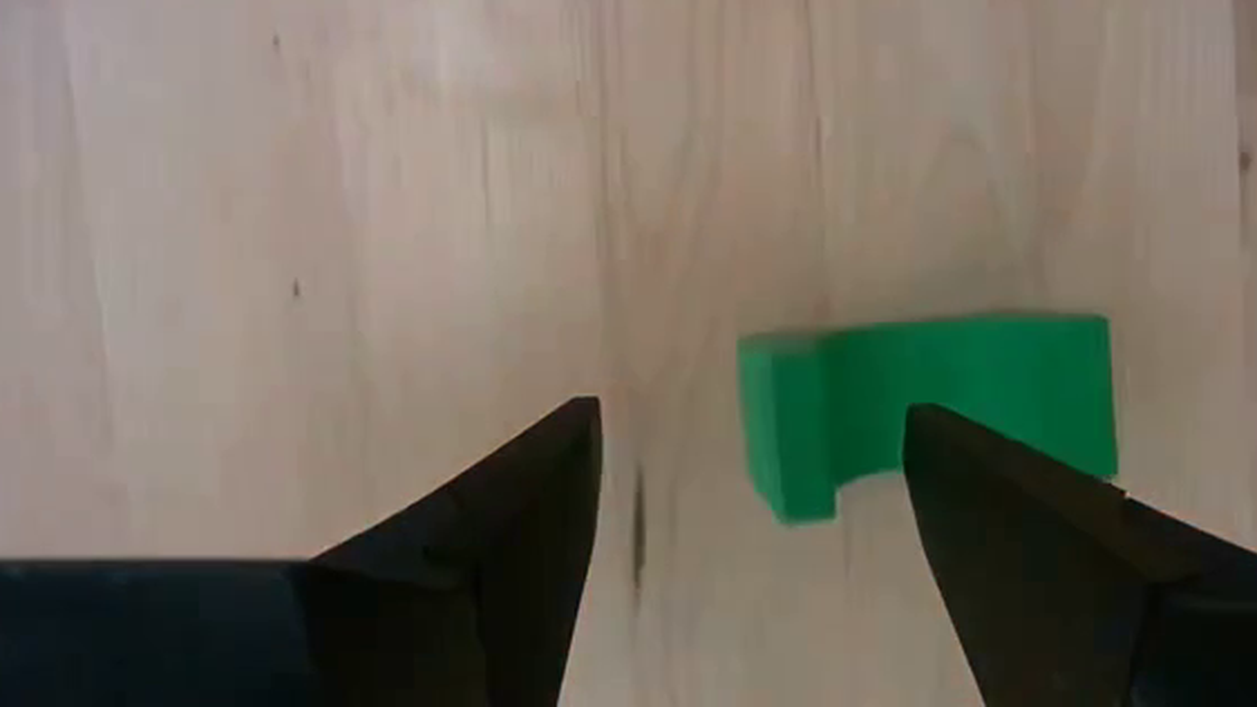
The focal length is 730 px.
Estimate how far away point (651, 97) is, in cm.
14.3
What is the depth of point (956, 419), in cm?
9.7
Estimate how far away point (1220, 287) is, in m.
0.16
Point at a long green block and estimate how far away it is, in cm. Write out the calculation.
Position in the image: (1014, 370)
Edges: (745, 431), (1113, 400)
Apparent size = sqrt((1113 - 745)**2 + (431 - 400)**2) = 369 px
Actual size ~ 7.0 cm
Depth = focal length * actual size / apparent size = 730 * 7.0 / 369 = 13.8 cm
